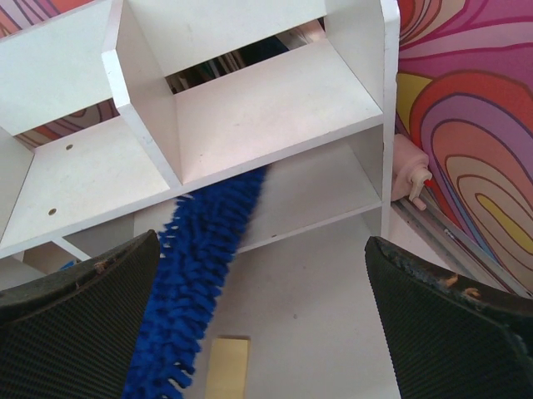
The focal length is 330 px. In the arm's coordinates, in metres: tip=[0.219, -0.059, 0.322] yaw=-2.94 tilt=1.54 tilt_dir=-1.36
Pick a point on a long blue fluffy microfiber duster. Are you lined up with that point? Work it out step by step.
Long blue fluffy microfiber duster: pixel (201, 238)
Spot straight below the gripper: (335, 375)
Error right in the picture ~ -0.108 m
Error up in the picture ~ 0.104 m
Picture right, in the arm's axes = (cos(yaw), sin(yaw)) = (cos(-2.94), sin(-2.94)) = (-0.980, -0.200)
Picture up, in the arm's axes = (-sin(yaw), cos(yaw)) = (0.200, -0.980)
Move = error right * picture right + error up * picture up = -0.108 * (-0.980, -0.200) + 0.104 * (0.200, -0.980) = (0.127, -0.080) m
New position = tip + move = (0.219, -0.059) + (0.127, -0.080) = (0.346, -0.139) m
Length of the move = sqrt(0.127**2 + (-0.080)**2) = 0.150 m
Lined up (within 0.02 m)? 0.150 >= 0.02, so no
